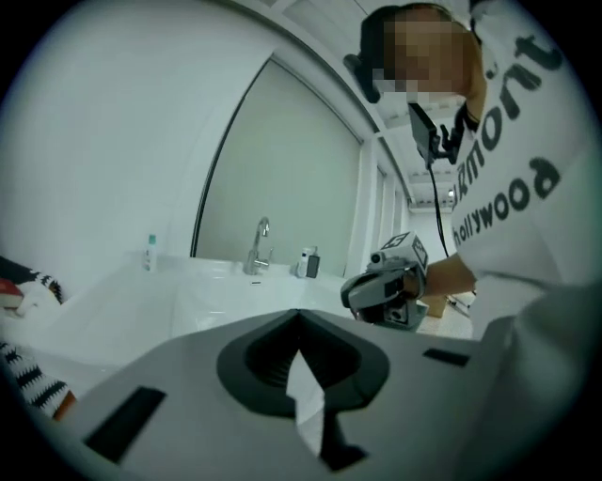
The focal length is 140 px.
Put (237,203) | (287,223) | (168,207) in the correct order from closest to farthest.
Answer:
(168,207) → (237,203) → (287,223)

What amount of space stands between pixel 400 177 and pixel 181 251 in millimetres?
3573

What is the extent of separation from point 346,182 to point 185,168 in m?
1.503

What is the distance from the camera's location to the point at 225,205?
72.8 centimetres

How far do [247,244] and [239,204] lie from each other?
0.816ft

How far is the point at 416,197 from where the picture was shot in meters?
2.987

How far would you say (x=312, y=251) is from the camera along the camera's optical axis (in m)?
0.847

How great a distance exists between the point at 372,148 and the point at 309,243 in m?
1.619

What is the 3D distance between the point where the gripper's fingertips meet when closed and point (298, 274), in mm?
653

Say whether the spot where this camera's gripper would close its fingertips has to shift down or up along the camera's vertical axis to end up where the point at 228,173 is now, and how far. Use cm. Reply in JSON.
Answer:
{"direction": "up", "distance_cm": 43.4}

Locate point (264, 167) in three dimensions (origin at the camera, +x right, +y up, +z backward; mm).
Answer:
(-227, 476, -855)

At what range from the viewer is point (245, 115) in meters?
0.707

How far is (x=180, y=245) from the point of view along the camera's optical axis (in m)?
0.460

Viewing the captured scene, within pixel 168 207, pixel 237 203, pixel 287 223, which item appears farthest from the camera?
pixel 287 223

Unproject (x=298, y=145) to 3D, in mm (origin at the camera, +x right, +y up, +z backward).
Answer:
(-7, 765, -1012)

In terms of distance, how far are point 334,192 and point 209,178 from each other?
3.649ft

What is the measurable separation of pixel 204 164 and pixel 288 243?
28.76 inches

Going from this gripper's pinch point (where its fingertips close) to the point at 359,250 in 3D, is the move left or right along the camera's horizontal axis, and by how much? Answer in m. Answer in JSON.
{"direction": "right", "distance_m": 0.689}

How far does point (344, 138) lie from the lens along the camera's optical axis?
4.701 feet

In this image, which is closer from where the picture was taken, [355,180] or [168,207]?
[168,207]

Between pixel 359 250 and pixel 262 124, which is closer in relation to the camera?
pixel 262 124

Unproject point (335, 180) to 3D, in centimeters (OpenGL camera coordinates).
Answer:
(36.5, 60.8, -136.2)

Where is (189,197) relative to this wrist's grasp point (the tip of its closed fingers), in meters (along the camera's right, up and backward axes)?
(-0.442, 0.222, -0.358)

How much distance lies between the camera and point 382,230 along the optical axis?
2.310 m

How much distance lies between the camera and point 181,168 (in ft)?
1.402

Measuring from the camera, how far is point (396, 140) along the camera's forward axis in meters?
1.763

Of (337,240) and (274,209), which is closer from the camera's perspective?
(274,209)
